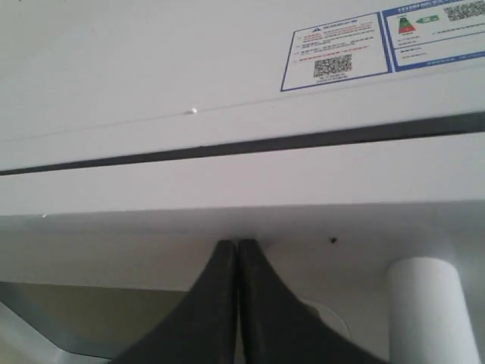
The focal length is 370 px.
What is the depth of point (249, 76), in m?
0.18
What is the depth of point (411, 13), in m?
0.18
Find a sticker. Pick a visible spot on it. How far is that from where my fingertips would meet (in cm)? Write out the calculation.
Where the fingertips would meet: pixel (246, 271), depth ~ 12.0 cm
Sticker: pixel (345, 49), depth ~ 17.5 cm
Ahead = object depth - fingertip depth = 17.5 - 12.0 = 5.5 cm
Right of the fingertips ~ 4.7 cm
Down from the fingertips ~ -8.8 cm
Straight-line distance = sqrt(ahead**2 + right**2 + down**2) = sqrt(5.5**2 + 4.7**2 + (-8.8)**2) = 11.4 cm
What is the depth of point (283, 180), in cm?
11.4
